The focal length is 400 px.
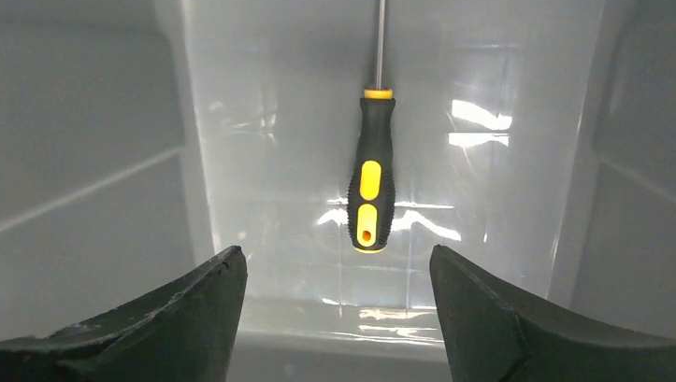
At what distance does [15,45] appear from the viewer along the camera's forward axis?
0.153 meters

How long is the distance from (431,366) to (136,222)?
23.0 cm

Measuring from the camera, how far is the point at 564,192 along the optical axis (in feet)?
0.844

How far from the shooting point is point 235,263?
0.132 meters

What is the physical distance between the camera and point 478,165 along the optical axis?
0.852 feet

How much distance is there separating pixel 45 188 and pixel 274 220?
0.491 feet

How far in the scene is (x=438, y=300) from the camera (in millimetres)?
138

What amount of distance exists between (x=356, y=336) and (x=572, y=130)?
0.213 m

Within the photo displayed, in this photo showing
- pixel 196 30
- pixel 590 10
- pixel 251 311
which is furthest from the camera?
pixel 251 311

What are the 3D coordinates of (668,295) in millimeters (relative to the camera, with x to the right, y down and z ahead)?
(145, 46, 170)

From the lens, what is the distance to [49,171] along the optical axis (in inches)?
6.63

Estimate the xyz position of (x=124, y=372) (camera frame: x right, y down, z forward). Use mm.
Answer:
(-36, 30, 66)

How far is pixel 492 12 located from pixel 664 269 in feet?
0.520

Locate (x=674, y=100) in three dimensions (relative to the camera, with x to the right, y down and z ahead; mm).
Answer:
(147, -39, 173)

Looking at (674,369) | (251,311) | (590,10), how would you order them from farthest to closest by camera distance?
(251,311)
(590,10)
(674,369)

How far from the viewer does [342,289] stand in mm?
305

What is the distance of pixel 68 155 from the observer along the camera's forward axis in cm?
17.9

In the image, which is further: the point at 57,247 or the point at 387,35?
the point at 387,35

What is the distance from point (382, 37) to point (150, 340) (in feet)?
0.702

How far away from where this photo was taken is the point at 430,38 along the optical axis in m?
0.239

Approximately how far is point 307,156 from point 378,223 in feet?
0.224

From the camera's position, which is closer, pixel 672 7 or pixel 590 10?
pixel 672 7

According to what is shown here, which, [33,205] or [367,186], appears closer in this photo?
[33,205]
